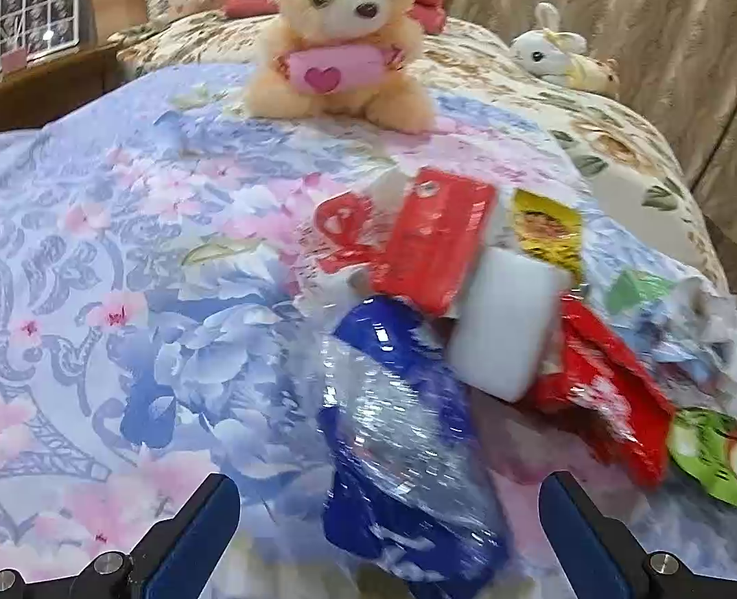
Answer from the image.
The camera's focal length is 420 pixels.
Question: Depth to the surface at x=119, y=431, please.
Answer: 14.0 cm

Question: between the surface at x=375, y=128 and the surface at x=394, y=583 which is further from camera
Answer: The surface at x=375, y=128

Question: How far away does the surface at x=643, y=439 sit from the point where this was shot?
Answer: 12.3 cm

